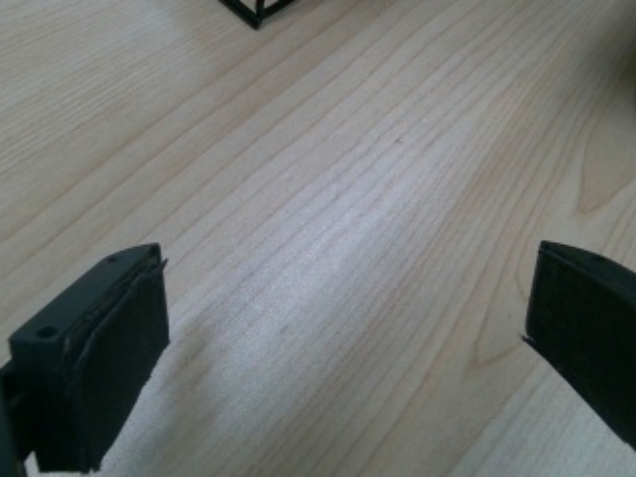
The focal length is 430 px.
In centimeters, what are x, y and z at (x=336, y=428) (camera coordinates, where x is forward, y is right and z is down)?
(12.0, 0.5, 5.3)

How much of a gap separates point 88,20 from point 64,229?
0.09 m

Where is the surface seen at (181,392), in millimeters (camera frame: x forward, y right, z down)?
(118, -38, 43)

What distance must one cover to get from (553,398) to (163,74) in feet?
0.56

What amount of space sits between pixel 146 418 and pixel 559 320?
0.10 meters

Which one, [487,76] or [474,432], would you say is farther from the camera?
[487,76]

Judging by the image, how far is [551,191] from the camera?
0.518ft

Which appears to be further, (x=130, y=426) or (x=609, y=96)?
(x=609, y=96)

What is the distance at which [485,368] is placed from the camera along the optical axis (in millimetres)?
131

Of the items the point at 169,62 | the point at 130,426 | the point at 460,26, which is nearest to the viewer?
the point at 130,426

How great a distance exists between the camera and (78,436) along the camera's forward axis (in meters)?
0.06

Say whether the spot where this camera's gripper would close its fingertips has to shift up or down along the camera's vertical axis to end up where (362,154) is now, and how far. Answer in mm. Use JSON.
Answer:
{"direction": "up", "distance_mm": 38}

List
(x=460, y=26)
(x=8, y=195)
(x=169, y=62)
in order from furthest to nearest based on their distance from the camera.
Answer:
(x=460, y=26), (x=169, y=62), (x=8, y=195)

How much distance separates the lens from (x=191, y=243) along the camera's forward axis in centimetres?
13.5

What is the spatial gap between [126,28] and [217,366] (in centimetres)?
13.5

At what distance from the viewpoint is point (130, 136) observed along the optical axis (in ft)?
0.48

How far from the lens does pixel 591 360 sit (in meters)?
0.08

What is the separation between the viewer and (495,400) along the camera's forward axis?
5.03 inches

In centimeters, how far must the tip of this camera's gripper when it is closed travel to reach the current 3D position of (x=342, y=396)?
3.9

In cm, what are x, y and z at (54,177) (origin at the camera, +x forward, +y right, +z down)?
(13.8, -8.7, -2.0)

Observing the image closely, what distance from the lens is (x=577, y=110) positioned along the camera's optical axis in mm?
174

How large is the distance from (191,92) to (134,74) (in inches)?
0.91

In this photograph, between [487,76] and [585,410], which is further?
[487,76]

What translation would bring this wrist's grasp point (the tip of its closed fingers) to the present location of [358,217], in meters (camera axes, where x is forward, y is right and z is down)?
(0.031, 0.009, -0.014)

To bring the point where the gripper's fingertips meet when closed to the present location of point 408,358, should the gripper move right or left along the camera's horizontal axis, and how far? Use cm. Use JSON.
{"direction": "right", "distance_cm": 2.2}

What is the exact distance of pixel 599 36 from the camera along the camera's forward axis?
19.2cm

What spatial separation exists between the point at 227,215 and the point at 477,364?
0.296 feet
